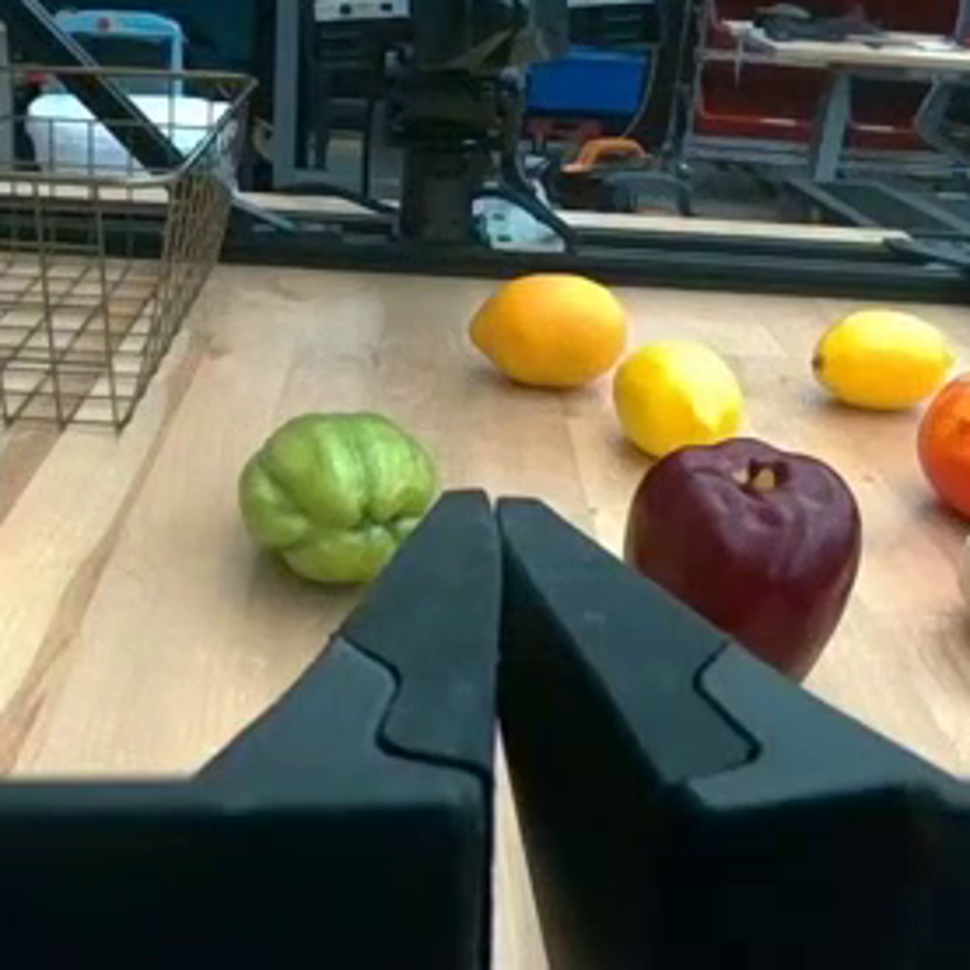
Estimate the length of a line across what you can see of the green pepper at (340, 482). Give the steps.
Real size ≈ 6.2 cm
Opposite edges: (282, 557), (388, 422)
Size in pixels = √((388 − 282)² + (557 − 422)²) = 172 px
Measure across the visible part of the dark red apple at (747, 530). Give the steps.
Real size ≈ 6.6 cm
Opposite edges: (654, 468), (846, 596)
Size in pixels = √((846 − 654)² + (596 − 468)²) = 231 px
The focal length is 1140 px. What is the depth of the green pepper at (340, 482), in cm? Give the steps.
Depth = focal length × real size / size in pixels = 1140 × 6.2 / 172 = 41.1 cm
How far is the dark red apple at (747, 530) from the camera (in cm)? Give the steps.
Depth = focal length × real size / size in pixels = 1140 × 6.6 / 231 = 32.6 cm
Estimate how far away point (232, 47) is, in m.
2.50
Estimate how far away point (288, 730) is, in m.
0.06
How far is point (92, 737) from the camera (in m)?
0.34
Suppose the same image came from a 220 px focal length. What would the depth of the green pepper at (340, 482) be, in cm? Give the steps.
Depth = focal length × real size / size in pixels = 220 × 6.2 / 172 = 7.9 cm
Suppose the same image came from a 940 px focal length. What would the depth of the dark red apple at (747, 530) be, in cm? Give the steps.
Depth = focal length × real size / size in pixels = 940 × 6.6 / 231 = 26.9 cm
